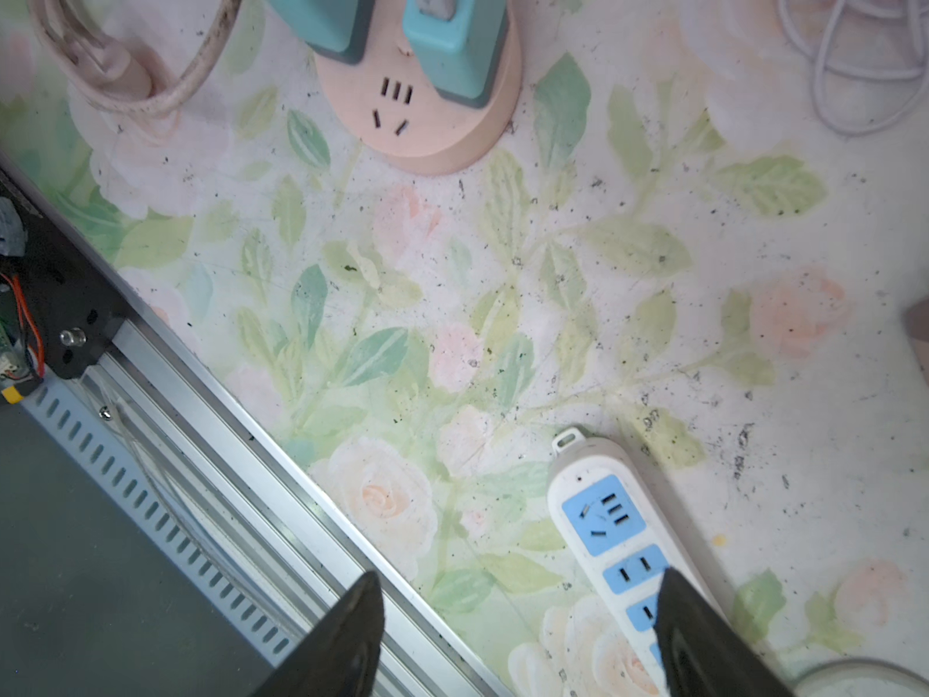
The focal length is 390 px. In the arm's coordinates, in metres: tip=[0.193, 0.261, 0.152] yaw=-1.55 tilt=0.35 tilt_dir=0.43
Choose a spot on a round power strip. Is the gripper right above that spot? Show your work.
Round power strip: pixel (432, 136)
Where the gripper would land: (557, 420)
Offset right in the picture ~ -0.062 m
Offset up in the picture ~ 0.139 m
Picture right, in the arm's axes = (cos(yaw), sin(yaw)) = (cos(-1.55), sin(-1.55)) = (0.021, -1.000)
Picture up, in the arm's axes = (-sin(yaw), cos(yaw)) = (1.000, 0.021)
Move = offset right * picture right + offset up * picture up = -0.062 * (0.021, -1.000) + 0.139 * (1.000, 0.021) = (0.138, 0.065) m
New position = tip + move = (0.193, 0.261) + (0.138, 0.065) = (0.331, 0.326) m
Distance to move = sqrt(0.138**2 + 0.065**2) = 0.153 m
Lined up (within 0.02 m)? 0.153 >= 0.02, so no
